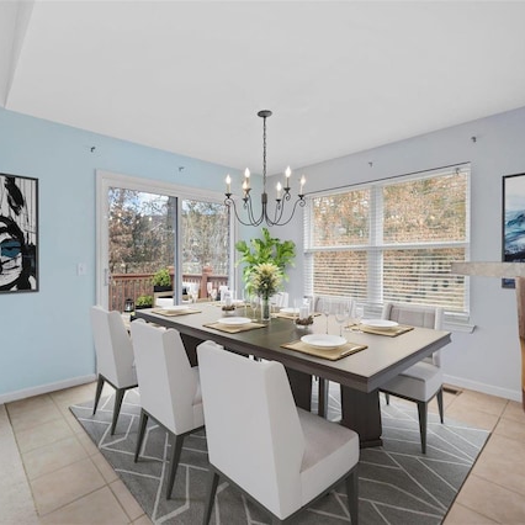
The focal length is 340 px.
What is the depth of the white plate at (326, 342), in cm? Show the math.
Edges: (300, 339), (347, 341)
Real size ≈ 24.7 cm
Apparent size = √((347 - 300)² + (341 - 339)²) = 47 px
Distance = focal length × real size / apparent size = 340 × 24.7 / 47 = 178.7 cm
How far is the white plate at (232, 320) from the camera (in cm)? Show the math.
Edges: (216, 321), (252, 321)
Real size ≈ 24.5 cm
Apparent size = 252 - 216 = 36 px
Distance = focal length × real size / apparent size = 340 × 24.5 / 36 = 231.4 cm
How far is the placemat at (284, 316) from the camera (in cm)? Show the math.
Edges: (271, 315), (298, 316)
Real size ≈ 21.5 cm
Apparent size = √((298 - 271)² + (316 - 315)²) = 27 px
Distance = focal length × real size / apparent size = 340 × 21.5 / 27 = 270.7 cm
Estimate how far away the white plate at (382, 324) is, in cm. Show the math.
Edges: (361, 323), (399, 325)
Real size ≈ 25.1 cm
Apparent size = √((399 - 361)² + (325 - 323)²) = 38 px
Distance = focal length × real size / apparent size = 340 × 25.1 / 38 = 224.6 cm
